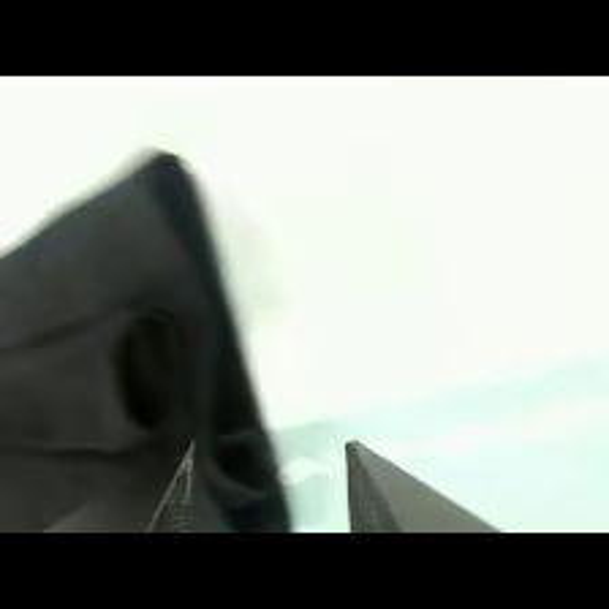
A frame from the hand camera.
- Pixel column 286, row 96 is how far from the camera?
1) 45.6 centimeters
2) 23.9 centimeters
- 2) 23.9 centimeters
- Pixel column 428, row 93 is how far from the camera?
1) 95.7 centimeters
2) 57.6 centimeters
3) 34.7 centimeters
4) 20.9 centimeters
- 4) 20.9 centimeters
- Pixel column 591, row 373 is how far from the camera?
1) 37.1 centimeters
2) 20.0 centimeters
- 2) 20.0 centimeters
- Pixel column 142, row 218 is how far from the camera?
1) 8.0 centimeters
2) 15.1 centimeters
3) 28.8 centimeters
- 3) 28.8 centimeters
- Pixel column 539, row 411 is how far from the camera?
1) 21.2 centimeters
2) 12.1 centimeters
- 1) 21.2 centimeters
